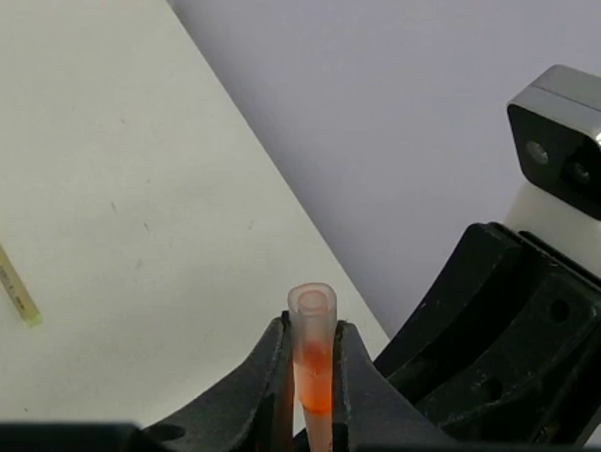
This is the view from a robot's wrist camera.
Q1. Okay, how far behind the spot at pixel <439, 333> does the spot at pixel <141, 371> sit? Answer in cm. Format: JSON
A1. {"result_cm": 27.5}

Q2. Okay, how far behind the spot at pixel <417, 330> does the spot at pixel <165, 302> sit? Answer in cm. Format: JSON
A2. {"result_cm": 32.6}

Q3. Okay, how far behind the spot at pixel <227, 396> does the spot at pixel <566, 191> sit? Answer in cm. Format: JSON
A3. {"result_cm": 9.7}

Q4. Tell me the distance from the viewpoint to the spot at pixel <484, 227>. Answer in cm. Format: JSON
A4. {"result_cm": 19.8}

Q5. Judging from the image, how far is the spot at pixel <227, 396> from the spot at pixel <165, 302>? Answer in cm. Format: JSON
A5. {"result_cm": 44.6}

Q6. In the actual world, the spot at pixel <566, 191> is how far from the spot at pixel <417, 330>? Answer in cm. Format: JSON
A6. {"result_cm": 7.2}

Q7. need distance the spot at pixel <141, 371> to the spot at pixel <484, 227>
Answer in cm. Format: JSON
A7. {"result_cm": 35.5}

